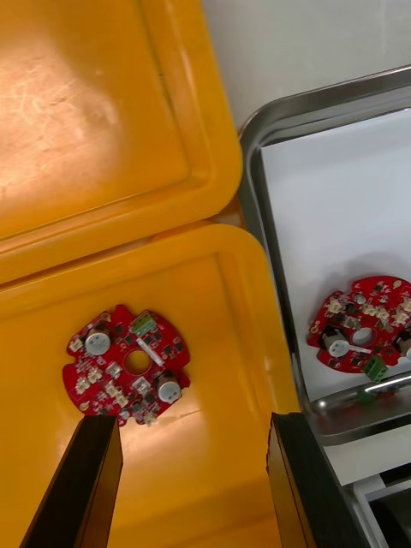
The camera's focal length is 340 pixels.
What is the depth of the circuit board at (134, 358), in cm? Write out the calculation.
Real size ≈ 9.1 cm
Endpoints: (79, 410), (171, 324)
Apparent size = sqrt((171 - 79)^2 + (410 - 324)^2) = 126 px
Distance = focal length * real size / apparent size = 340 * 9.1 / 126 = 24.6 cm
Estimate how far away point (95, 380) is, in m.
0.237
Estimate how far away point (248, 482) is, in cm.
29.8
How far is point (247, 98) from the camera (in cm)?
22.1
